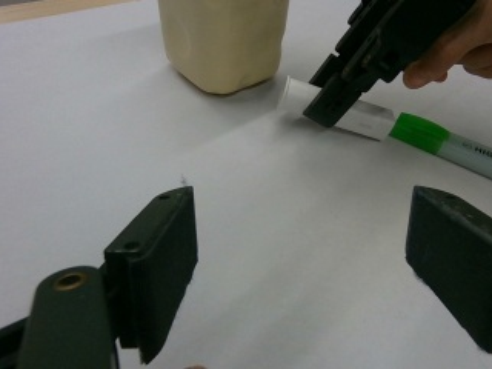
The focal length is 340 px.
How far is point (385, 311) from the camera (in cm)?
17.6
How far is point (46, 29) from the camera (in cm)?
32.7
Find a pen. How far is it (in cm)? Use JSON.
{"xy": [369, 119], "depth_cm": 25.6}
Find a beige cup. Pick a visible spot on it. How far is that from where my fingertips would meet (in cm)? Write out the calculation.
Where the fingertips would meet: pixel (303, 206), depth: about 11.4 cm
Beige cup: pixel (222, 34), depth: about 23.7 cm
Forward = object depth - fingertip depth = 23.7 - 11.4 = 12.3 cm
Right of the fingertips: about -4.7 cm
Down from the fingertips: about -11.4 cm
Straight-line distance = sqrt(forward^2 + right^2 + down^2) = sqrt(12.3^2 + (-4.7)^2 + (-11.4)^2) = 17.4 cm
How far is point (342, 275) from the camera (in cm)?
18.7
